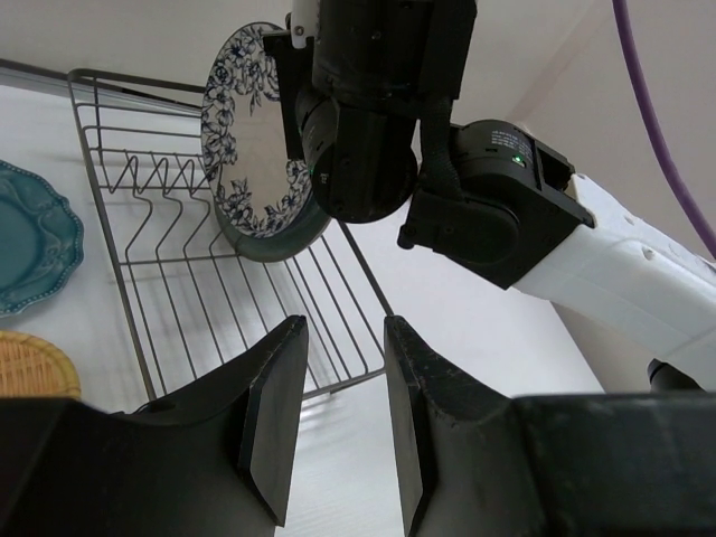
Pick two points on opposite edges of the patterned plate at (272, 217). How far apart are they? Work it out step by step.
Physical size: about 23.6 cm
Opposite edges: (227, 40), (283, 258)
Size in pixels = sqrt((283 - 227)^2 + (258 - 40)^2) = 225 px
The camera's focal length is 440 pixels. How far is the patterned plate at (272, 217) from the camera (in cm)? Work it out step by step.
Depth = focal length * physical size / size in pixels = 440 * 23.6 / 225 = 46.2 cm
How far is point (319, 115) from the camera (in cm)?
23.2
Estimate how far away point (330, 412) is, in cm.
49.0
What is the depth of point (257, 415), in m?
0.082
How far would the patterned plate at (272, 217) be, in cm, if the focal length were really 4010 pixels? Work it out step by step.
Depth = focal length * physical size / size in pixels = 4010 * 23.6 / 225 = 420.6 cm
